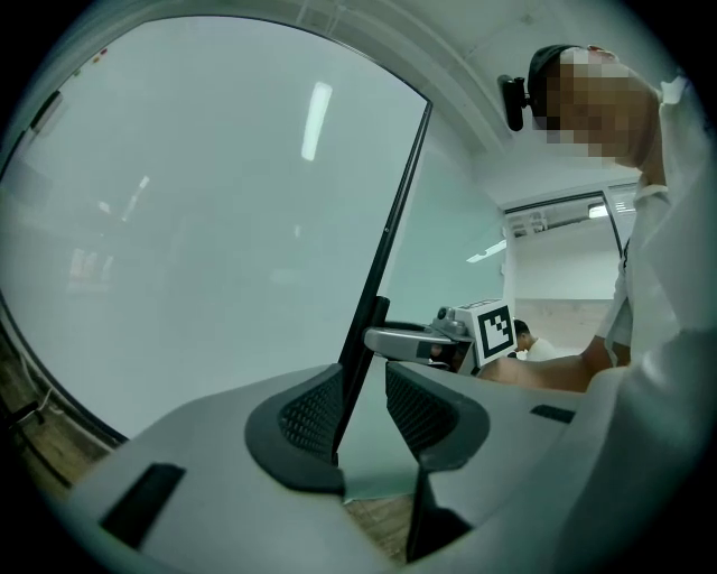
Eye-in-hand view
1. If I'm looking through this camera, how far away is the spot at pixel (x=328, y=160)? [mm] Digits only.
773
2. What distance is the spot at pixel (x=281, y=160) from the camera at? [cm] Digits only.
66.1
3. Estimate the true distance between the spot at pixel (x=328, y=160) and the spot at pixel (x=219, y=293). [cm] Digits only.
81.6
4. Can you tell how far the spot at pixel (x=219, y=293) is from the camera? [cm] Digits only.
54.0
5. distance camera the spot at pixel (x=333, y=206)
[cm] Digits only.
78.0
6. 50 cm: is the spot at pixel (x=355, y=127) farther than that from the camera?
Yes
